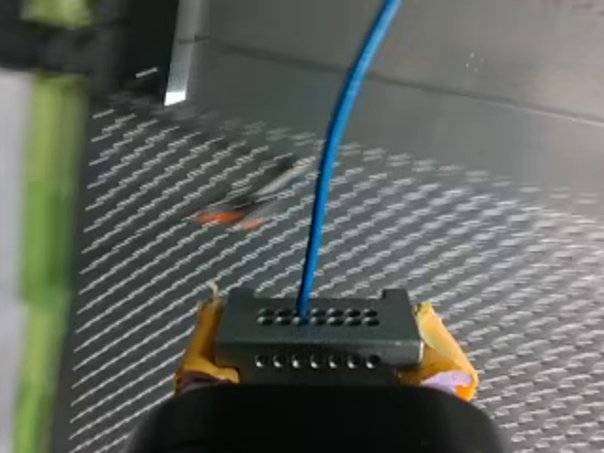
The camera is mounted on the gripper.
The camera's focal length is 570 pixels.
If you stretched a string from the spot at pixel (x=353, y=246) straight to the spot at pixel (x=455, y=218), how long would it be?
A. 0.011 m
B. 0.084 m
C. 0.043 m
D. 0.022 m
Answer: B
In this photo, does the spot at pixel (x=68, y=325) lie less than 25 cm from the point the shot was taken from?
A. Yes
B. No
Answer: B
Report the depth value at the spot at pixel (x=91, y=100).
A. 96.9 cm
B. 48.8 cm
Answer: B
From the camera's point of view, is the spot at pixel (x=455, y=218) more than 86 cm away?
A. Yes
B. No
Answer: B
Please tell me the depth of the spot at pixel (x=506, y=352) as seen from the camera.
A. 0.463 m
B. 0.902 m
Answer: A
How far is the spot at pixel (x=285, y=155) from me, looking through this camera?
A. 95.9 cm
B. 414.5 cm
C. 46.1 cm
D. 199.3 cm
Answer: C
